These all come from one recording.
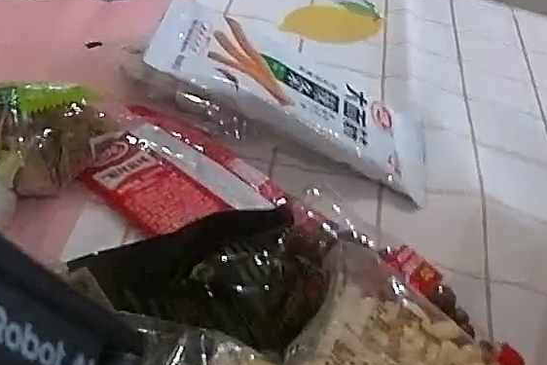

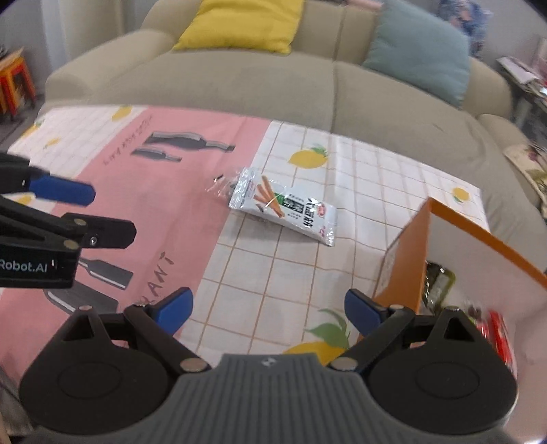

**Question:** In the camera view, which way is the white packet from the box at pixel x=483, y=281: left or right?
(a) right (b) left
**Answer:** b

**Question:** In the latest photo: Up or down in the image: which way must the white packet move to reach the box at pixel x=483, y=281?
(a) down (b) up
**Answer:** a

